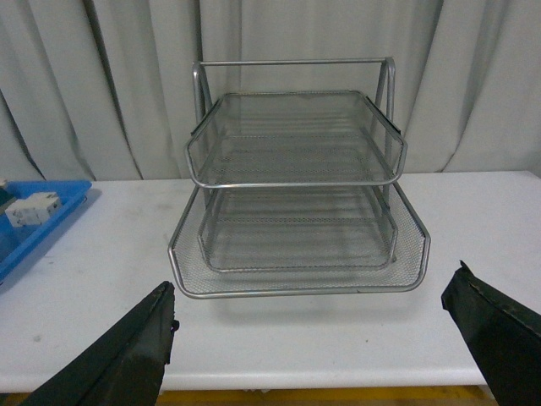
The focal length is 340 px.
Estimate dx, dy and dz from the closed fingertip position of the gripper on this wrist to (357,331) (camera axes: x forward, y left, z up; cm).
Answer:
(29.4, -9.4, -12.5)

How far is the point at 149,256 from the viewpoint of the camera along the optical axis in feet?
1.715

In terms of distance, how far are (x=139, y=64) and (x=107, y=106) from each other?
0.105 metres

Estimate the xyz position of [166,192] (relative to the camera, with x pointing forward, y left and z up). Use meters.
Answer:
(0.684, 0.211, 0.030)

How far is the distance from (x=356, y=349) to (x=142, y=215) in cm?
43.8

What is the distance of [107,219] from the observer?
2.009 feet

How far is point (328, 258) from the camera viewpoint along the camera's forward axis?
1.657 feet

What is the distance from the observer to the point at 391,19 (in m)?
0.575

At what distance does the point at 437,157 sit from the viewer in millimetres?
710

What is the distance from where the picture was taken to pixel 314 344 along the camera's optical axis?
382 millimetres

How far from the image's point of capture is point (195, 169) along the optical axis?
398mm

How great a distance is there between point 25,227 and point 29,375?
0.330m

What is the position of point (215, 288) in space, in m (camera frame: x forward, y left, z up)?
(0.336, 0.055, -0.082)

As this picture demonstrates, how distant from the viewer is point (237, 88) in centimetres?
64.1

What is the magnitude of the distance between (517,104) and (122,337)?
795 millimetres

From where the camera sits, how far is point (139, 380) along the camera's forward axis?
78 millimetres

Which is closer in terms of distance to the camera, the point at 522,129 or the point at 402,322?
the point at 402,322

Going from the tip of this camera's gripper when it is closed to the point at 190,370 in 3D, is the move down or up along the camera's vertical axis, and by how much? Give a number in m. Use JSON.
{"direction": "down", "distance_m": 0.153}

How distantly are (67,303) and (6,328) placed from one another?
68 millimetres

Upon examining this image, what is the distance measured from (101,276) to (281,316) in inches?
10.68

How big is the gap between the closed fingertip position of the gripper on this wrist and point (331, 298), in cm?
36.0

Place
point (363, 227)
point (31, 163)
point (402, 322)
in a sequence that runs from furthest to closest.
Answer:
point (31, 163) → point (363, 227) → point (402, 322)

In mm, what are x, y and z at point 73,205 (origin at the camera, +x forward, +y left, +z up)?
(610, 361, 2)

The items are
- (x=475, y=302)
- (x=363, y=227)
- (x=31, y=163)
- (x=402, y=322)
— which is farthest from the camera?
(x=31, y=163)

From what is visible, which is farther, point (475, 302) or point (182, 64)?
point (182, 64)

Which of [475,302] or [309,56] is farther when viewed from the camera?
[309,56]

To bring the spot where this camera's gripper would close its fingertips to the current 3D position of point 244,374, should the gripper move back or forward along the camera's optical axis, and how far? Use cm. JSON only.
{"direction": "forward", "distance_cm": 25.5}
